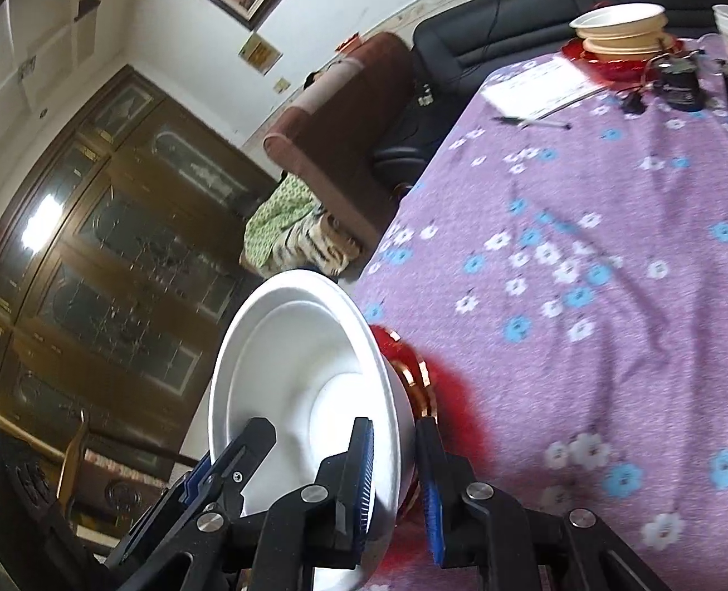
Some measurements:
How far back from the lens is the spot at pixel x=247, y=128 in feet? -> 9.1
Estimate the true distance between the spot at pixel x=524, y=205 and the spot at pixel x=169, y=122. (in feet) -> 11.0
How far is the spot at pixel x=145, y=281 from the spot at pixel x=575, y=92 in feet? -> 10.0
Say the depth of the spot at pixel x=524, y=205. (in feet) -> 1.0
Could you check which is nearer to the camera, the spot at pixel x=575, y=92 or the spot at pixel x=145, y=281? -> spot at pixel x=575, y=92
